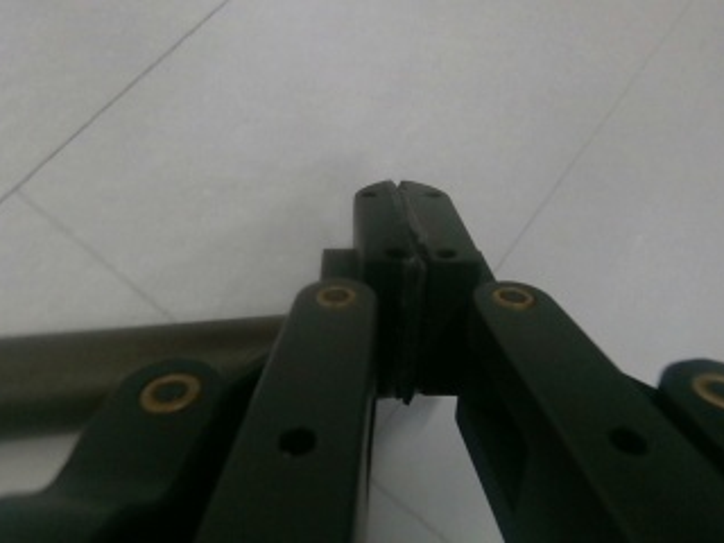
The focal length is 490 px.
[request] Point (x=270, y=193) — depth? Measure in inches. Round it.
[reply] 4 in.
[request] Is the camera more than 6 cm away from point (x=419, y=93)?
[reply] Yes.
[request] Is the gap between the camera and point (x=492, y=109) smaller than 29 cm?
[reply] Yes.
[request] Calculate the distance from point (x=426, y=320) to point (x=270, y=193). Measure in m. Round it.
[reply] 0.05 m.
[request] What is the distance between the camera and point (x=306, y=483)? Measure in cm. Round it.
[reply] 5 cm.
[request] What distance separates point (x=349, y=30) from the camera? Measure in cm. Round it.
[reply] 12 cm.
